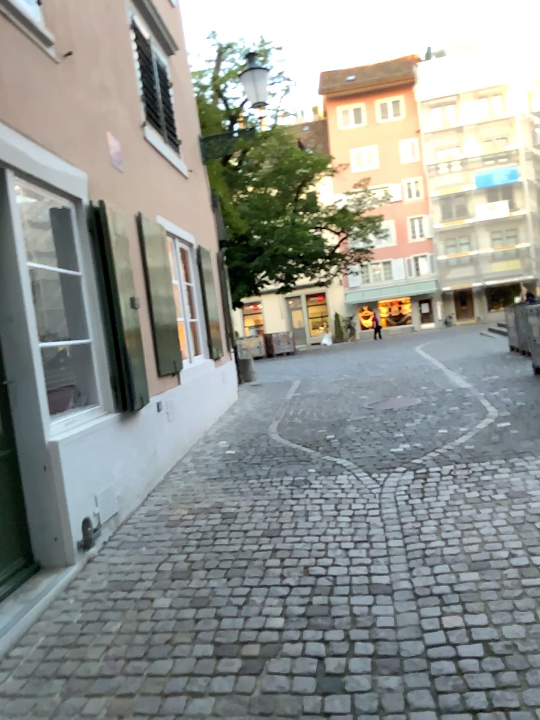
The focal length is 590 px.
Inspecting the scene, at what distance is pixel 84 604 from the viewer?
289 cm

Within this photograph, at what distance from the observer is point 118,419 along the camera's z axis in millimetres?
4234

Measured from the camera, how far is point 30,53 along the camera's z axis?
3.40m

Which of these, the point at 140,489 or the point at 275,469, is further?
the point at 275,469

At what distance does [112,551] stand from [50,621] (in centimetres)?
78

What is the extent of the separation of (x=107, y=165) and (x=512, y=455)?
3909 millimetres

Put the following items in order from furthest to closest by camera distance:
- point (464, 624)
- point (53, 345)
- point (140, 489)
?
point (140, 489) > point (53, 345) > point (464, 624)

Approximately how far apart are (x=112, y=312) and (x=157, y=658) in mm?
2491

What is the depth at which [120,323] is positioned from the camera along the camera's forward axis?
4.34 metres

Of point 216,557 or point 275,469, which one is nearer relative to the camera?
point 216,557

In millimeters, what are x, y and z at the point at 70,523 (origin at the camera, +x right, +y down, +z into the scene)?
(-1129, 973, 3342)

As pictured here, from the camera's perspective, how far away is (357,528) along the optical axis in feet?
11.5

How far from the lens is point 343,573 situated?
2961 millimetres

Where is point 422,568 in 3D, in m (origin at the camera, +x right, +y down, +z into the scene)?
(0.76, 1.07, 2.91)

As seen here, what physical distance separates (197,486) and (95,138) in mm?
2827

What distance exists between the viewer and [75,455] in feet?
11.3

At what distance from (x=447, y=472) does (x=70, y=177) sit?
10.9ft

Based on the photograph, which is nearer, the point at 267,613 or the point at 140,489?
the point at 267,613

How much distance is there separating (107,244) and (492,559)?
3.17 meters

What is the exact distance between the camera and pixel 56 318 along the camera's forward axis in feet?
13.0

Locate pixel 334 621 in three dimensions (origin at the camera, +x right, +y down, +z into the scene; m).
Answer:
(0.28, 1.16, 2.53)

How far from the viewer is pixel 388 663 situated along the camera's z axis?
2.21 m

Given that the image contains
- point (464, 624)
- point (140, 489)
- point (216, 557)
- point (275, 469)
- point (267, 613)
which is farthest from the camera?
point (275, 469)
